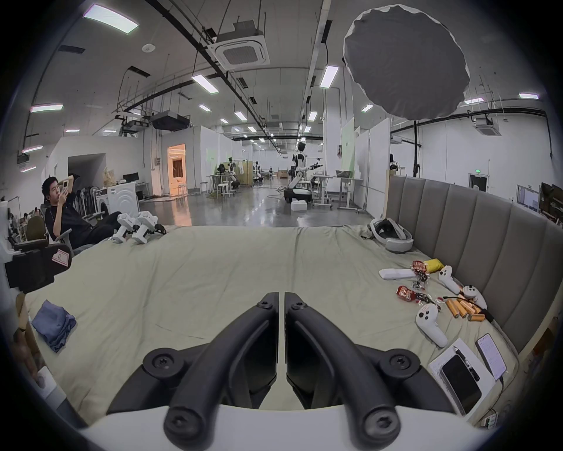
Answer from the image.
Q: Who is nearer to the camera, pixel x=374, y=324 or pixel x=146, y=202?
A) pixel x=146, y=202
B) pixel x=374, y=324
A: B) pixel x=374, y=324
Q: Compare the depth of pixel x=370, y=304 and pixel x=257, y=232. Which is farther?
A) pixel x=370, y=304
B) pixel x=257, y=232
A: B) pixel x=257, y=232
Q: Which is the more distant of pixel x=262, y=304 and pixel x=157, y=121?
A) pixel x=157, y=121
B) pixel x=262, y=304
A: A) pixel x=157, y=121
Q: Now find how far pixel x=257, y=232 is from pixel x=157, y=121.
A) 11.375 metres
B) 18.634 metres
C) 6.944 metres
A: C) 6.944 metres
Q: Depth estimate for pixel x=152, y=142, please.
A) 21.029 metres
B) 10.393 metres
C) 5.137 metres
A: C) 5.137 metres
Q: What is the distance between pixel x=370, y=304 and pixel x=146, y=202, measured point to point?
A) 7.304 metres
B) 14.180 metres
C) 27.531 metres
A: A) 7.304 metres
